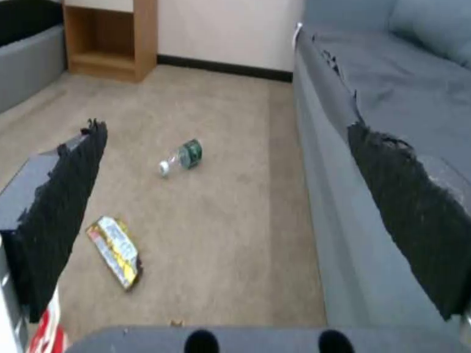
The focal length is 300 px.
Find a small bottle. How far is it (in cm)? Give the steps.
Pixel: (187, 156)
Edges: (160, 171), (201, 148)
Apparent size = sqrt((201 - 160)**2 + (171 - 148)**2) = 47 px
Physical size ~ 15.2 cm
Distance = focal length * physical size / apparent size = 300 * 15.2 / 47 = 97.0 cm
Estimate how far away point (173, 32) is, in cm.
178.9
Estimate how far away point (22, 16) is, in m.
1.324
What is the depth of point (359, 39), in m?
1.104
